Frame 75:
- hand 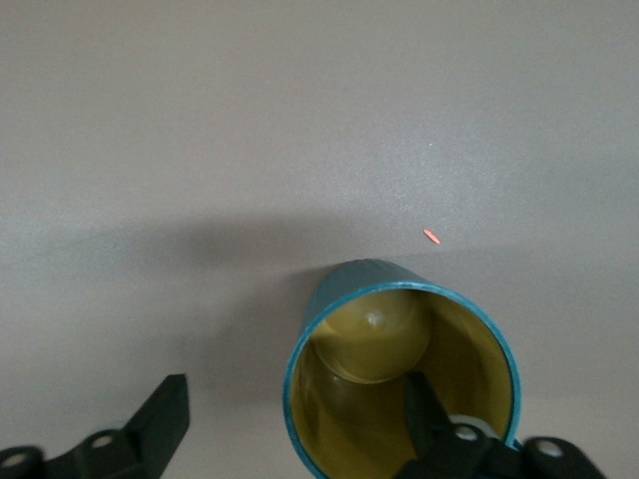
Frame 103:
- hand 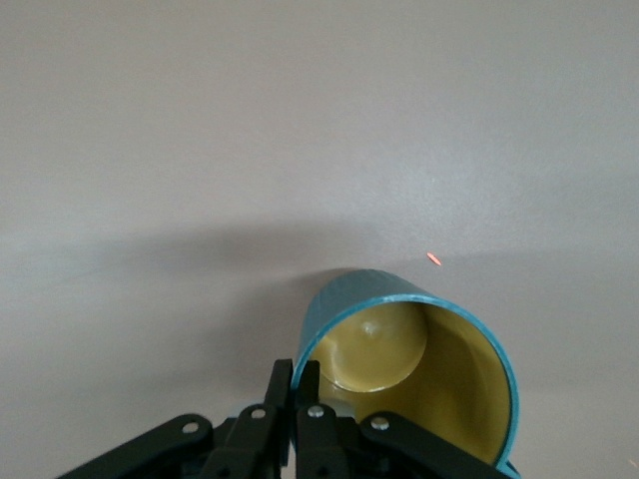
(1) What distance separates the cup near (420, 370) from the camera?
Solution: About 22.1 centimetres from the camera.
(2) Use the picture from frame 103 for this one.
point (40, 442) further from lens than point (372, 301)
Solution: Yes
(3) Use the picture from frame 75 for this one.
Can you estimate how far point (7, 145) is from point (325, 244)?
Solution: The distance is about 19.6 centimetres.
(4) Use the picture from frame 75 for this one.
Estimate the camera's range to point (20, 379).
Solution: 23.4 centimetres.
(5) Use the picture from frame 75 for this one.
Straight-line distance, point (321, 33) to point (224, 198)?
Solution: Just about 10.9 centimetres.
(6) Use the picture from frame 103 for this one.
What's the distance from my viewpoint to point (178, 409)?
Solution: It's roughly 27.2 centimetres from the lens.
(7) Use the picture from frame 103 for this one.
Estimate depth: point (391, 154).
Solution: Estimated at 26.0 centimetres.
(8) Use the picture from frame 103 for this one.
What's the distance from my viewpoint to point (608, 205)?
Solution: I'd say 25.7 centimetres.
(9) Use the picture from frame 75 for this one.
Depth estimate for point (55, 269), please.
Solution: Roughly 23.0 centimetres from the viewpoint.
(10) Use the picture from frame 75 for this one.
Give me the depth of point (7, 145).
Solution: I'd estimate 22.6 centimetres.
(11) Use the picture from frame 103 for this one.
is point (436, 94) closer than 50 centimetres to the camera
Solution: Yes
